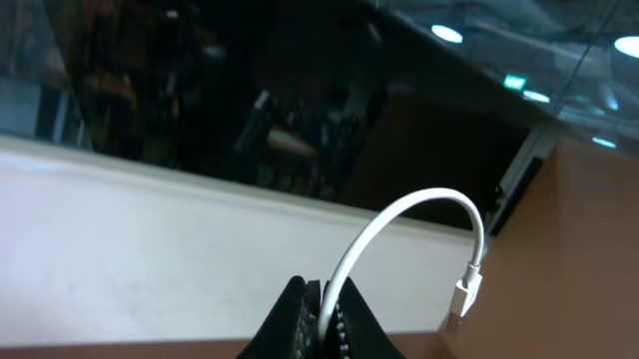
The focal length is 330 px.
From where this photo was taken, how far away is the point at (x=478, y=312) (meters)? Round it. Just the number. 1.03
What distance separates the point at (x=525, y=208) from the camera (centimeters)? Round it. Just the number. 98
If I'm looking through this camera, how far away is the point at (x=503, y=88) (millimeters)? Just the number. 900
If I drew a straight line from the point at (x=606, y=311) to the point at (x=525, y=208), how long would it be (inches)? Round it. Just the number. 13
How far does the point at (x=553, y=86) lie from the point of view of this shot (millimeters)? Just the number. 978
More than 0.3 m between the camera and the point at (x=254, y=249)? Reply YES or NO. YES
